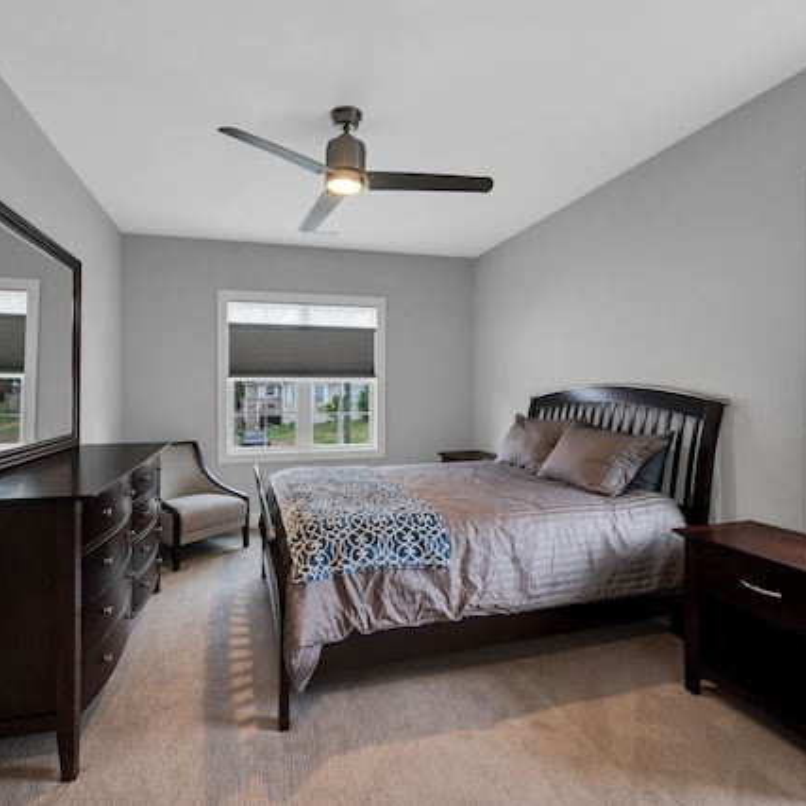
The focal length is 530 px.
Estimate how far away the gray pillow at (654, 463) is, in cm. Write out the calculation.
Edge pixels: (672, 431), (642, 490)
True size ≈ 38.2 cm
Size in pixels = √((672 - 642)² + (490 - 431)²) = 66 px
Depth = focal length · true size / size in pixels = 530 · 38.2 / 66 = 306.8 cm
